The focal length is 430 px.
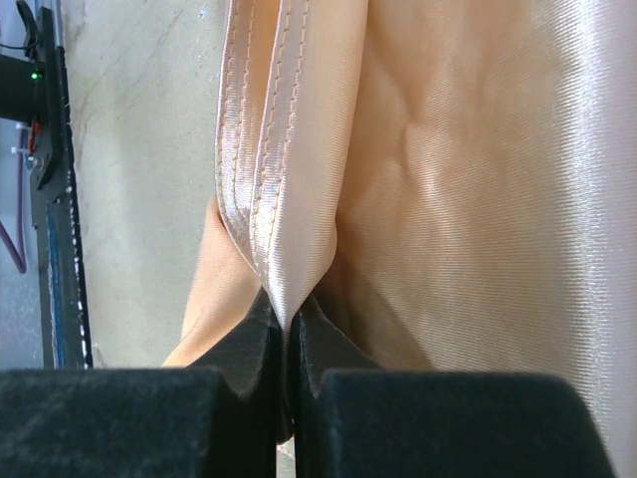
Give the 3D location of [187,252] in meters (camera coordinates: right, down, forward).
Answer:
(-0.068, 0.007, 0.218)

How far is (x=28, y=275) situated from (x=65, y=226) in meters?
0.136

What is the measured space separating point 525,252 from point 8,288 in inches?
25.25

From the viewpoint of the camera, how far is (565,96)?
0.309ft

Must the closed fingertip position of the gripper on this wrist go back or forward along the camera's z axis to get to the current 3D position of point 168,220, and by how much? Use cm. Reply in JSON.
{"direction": "forward", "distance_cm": 8.6}

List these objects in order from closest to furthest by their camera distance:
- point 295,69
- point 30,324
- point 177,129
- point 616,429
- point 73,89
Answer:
point 616,429 < point 295,69 < point 177,129 < point 73,89 < point 30,324

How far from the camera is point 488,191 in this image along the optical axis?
0.106 m

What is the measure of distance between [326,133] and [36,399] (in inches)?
3.66

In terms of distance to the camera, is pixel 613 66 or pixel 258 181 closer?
pixel 613 66

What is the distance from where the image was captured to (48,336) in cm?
39.0

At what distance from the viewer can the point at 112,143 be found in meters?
0.307

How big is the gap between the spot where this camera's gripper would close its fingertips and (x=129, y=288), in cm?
16.5

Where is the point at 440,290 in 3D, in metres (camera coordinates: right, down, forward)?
(0.031, 0.013, 0.113)

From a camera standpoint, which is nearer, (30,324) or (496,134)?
(496,134)

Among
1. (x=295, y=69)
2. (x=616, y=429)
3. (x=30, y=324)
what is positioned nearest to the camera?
(x=616, y=429)

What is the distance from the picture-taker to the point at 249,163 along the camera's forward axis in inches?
4.45

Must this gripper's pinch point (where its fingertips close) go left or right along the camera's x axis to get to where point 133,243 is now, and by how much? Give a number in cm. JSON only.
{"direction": "left", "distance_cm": 10.7}

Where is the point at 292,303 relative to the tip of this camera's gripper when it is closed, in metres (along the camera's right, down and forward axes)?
(0.005, -0.002, -0.043)

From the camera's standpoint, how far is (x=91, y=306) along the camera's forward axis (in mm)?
327

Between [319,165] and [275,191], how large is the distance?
1.4cm

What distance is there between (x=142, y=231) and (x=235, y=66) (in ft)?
0.566

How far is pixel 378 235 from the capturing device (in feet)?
0.415

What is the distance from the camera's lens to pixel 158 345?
0.782 feet

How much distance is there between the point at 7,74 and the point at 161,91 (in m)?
0.269

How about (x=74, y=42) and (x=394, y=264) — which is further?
(x=74, y=42)

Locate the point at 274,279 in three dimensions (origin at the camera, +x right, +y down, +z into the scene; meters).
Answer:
(-0.011, 0.010, 0.106)

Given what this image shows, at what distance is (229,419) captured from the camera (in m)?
0.041
